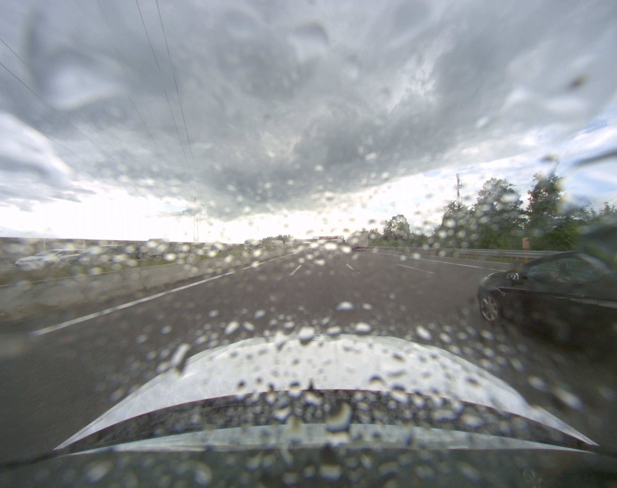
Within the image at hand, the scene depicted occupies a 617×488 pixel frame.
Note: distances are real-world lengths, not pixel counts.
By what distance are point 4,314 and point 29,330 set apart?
919 millimetres

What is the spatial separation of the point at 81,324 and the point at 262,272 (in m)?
8.87

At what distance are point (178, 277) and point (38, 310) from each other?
542cm

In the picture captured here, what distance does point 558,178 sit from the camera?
95.0ft

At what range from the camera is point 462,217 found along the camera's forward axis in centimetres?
3290

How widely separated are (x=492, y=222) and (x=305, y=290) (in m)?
40.1

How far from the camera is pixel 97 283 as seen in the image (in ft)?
24.0

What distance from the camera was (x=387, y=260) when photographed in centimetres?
2118

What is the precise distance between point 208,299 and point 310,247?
6820 centimetres

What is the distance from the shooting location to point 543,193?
101 feet

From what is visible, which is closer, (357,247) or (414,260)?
(414,260)

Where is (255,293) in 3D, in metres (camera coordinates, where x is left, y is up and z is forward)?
(1.67, -1.55, 7.79)

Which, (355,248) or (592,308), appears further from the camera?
(355,248)

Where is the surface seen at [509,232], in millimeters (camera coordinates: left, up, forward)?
(-24813, 1396, 28861)

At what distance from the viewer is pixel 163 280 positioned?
10.1 m

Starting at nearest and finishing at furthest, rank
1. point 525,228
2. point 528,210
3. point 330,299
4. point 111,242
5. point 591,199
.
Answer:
point 330,299 → point 591,199 → point 525,228 → point 528,210 → point 111,242

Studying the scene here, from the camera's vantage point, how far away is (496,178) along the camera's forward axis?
4214 cm

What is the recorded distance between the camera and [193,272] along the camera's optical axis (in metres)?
12.5

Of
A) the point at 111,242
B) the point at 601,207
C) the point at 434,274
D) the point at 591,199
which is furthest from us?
the point at 111,242

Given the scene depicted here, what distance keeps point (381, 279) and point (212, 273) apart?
376 inches

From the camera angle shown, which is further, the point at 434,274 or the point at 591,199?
the point at 591,199

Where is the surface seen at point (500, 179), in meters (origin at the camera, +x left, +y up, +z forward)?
(-34.89, 11.40, 42.36)

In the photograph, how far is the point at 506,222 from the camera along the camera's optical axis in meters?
35.4
